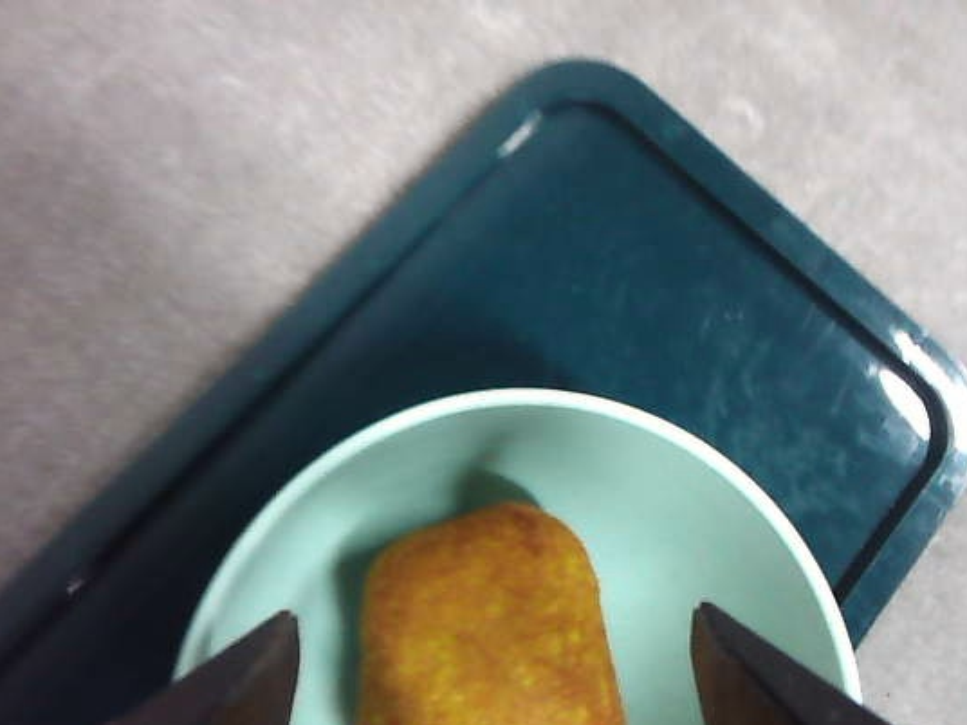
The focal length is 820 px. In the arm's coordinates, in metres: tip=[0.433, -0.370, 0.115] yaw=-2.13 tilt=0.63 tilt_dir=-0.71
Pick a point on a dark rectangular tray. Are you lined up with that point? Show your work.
Dark rectangular tray: pixel (580, 247)
Spot straight below the gripper: (487, 636)
Error right in the image ≈ 0.029 m
Error up in the image ≈ 0.102 m
Image right, in the arm's axes = (cos(yaw), sin(yaw)) = (cos(-2.13), sin(-2.13)) = (-0.531, -0.848)
Image up, in the arm's axes = (-sin(yaw), cos(yaw)) = (0.848, -0.531)
Move = error right × image right + error up × image up = 0.029 × (-0.531, -0.848) + 0.102 × (0.848, -0.531) = (0.071, -0.079) m
New position = tip + move = (0.433, -0.370) + (0.071, -0.079) = (0.504, -0.449) m
Length of the move = √(0.071² + (-0.079)²) = 0.106 m
Lined up (within 0.02 m)? 0.106 ≥ 0.02, so no
